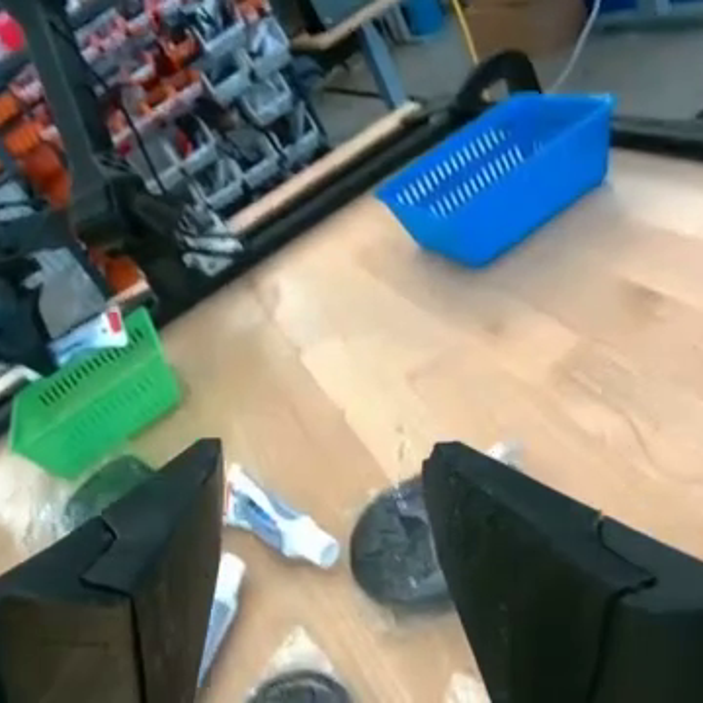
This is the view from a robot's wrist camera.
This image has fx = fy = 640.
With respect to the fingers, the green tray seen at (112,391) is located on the left.
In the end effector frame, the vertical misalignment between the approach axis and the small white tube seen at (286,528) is 15.2 cm down.
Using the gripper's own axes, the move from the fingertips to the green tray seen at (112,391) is 13.5 cm left, 15.3 cm down and 38.2 cm forward.
